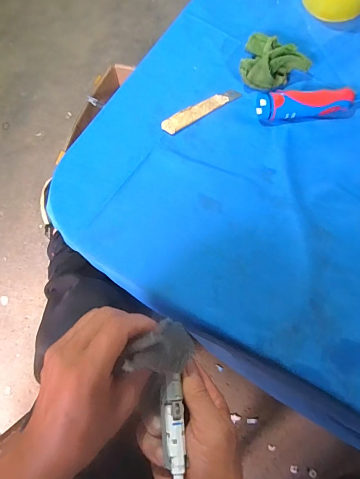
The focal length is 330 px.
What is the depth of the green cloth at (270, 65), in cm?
45.7
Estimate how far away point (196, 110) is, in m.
0.450
